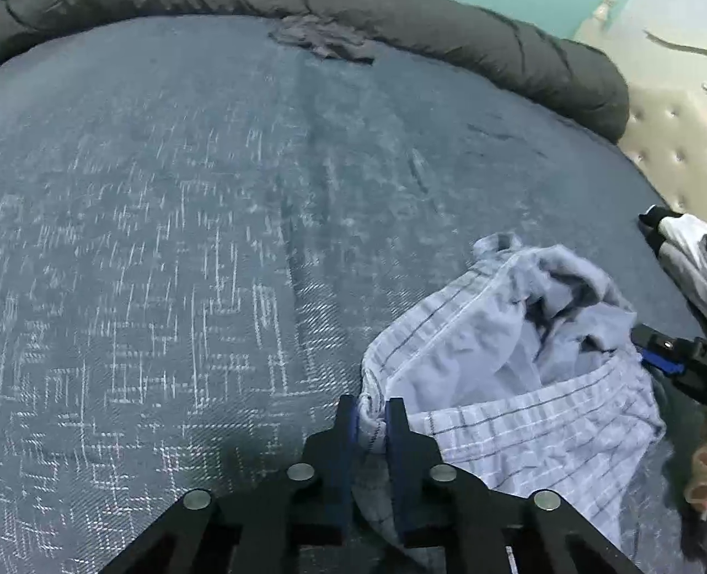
Checking: how far is the striped boxer shorts seen at (507, 380) from my camera right now?
A) 0.541 m
B) 1.010 m
C) 0.155 m
D) 0.290 m
C
Checking: how far is the blue bedspread seen at (148, 270) from my camera right now?
A) 0.085 m
B) 0.138 m
C) 0.224 m
D) 0.362 m
B
Checking: how far is pixel (343, 411) from my camera right now?
A) 0.231 m
B) 0.105 m
C) 0.508 m
D) 1.116 m
B
Checking: how far is pixel (427, 173) from my camera right now?
A) 0.266 m
B) 0.099 m
C) 0.162 m
D) 0.438 m
A
Checking: how far is pixel (248, 511) from my camera right now?
A) 0.037 m
B) 0.023 m
C) 0.101 m
D) 0.061 m
D
